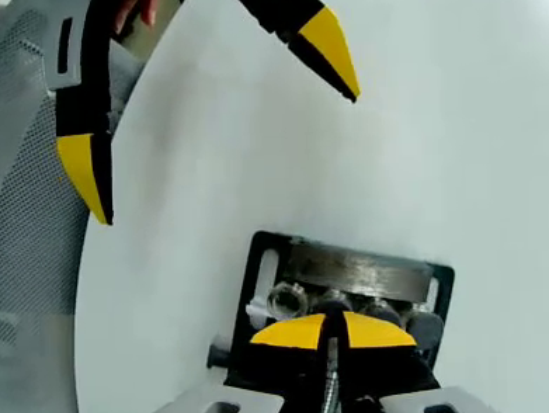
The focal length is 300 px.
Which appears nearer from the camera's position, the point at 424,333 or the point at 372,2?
the point at 424,333

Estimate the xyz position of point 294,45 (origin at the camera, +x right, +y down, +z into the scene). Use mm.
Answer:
(7, -75, 126)

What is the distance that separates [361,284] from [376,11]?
232 millimetres

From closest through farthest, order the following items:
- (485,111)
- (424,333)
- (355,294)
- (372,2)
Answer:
1. (424,333)
2. (355,294)
3. (485,111)
4. (372,2)

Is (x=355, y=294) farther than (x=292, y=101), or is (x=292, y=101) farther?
(x=292, y=101)

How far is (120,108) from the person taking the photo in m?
0.255

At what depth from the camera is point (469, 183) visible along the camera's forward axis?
0.183 m

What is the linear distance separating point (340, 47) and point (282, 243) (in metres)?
0.126

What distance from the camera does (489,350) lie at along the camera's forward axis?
0.530ft

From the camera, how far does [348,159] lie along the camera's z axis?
20.3cm

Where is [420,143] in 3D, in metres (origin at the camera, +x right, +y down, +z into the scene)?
(0.105, -0.044, 0.194)

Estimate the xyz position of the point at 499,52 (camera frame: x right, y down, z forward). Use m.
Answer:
(0.203, -0.139, 0.190)

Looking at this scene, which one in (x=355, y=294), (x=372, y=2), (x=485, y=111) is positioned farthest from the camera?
(x=372, y=2)

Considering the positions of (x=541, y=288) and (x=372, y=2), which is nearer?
(x=541, y=288)

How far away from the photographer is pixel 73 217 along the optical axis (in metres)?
0.252

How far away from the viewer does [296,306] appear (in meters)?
0.149

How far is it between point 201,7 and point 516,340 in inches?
16.38

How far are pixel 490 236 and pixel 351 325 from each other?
0.149 meters

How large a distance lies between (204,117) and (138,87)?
0.086 metres

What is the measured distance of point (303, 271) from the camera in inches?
5.94

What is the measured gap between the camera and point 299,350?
0.268 ft

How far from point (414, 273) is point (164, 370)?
0.201 m

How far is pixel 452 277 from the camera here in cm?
17.0
